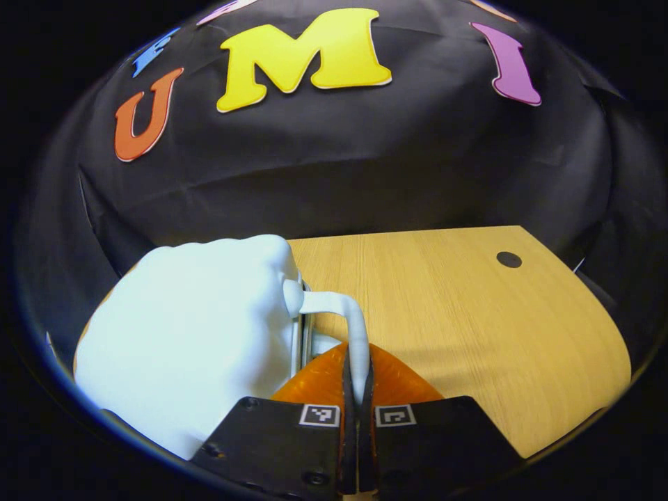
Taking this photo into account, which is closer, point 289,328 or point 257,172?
point 289,328

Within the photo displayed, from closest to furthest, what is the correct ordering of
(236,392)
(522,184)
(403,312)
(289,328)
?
1. (236,392)
2. (289,328)
3. (403,312)
4. (522,184)

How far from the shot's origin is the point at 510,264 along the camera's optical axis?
310mm

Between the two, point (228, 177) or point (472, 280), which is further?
point (228, 177)

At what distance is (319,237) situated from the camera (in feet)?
1.584

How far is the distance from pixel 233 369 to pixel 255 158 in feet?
1.346

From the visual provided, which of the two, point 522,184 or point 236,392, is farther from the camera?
point 522,184

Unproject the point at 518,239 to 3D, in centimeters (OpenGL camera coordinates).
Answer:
(41.0, 3.1, -36.8)

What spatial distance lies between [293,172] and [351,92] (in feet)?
0.674

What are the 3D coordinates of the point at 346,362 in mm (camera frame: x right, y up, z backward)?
(5, -74, -112)

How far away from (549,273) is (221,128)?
2.375 ft

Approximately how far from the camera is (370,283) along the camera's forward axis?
0.342m

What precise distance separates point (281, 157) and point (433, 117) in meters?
0.298

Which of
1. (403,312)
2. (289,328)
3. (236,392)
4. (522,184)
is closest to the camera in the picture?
(236,392)

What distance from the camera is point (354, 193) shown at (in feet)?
1.363

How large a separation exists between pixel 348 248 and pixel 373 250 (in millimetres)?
50

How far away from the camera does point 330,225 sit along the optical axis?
465mm

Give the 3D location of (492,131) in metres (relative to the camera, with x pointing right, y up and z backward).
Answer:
(0.300, 0.273, -0.290)

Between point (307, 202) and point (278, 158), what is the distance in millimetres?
117

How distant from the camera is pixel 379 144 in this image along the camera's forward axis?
0.351 metres

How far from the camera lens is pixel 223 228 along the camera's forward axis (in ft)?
1.600

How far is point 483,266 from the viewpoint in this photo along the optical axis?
1.054 feet

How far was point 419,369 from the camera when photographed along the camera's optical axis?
0.198 metres
